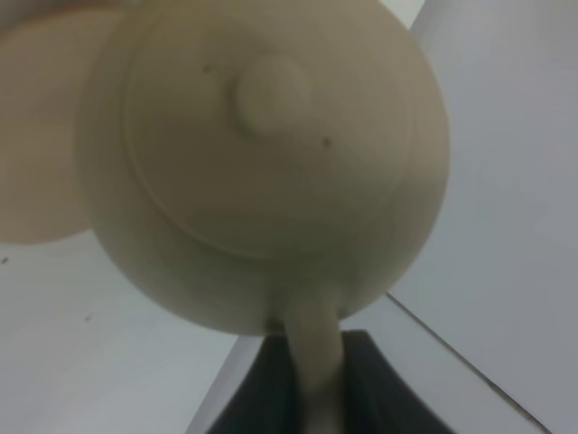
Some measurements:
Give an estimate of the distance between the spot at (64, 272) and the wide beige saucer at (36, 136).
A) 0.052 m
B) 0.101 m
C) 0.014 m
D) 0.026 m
B
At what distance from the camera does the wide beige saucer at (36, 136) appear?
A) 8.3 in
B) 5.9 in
A
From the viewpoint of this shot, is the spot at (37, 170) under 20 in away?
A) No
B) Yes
B
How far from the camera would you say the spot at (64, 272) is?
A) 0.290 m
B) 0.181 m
A
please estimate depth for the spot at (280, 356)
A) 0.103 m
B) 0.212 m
A
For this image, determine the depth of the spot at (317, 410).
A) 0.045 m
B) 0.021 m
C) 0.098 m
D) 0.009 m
C
